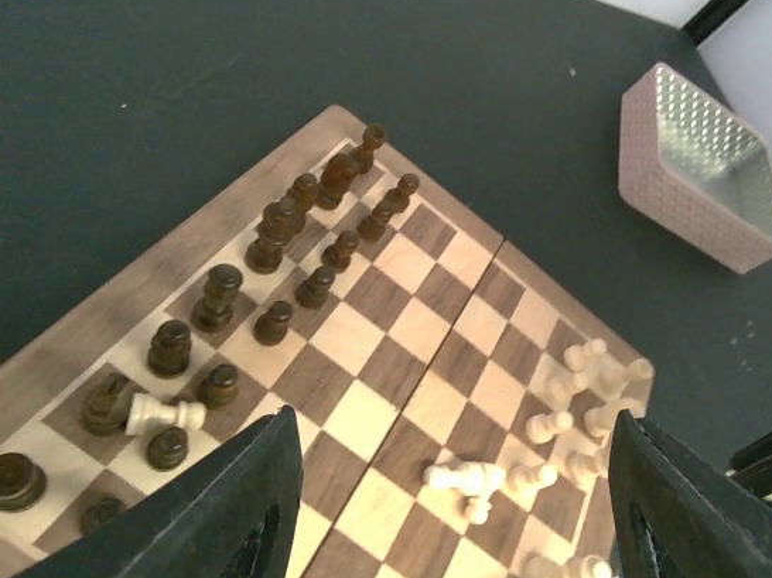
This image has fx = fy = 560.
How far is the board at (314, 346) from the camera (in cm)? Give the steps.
Actual span ≈ 34.1 cm
Edge pixels: (36, 340), (637, 354)
Apparent span = √((637 − 36)² + (354 − 340)²) = 601 px
Distance from the camera = focal length × actual span / apparent span = 560 × 34.1 / 601 = 31.8 cm
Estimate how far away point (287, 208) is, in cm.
24.2
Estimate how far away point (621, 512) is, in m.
0.089
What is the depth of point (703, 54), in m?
0.847
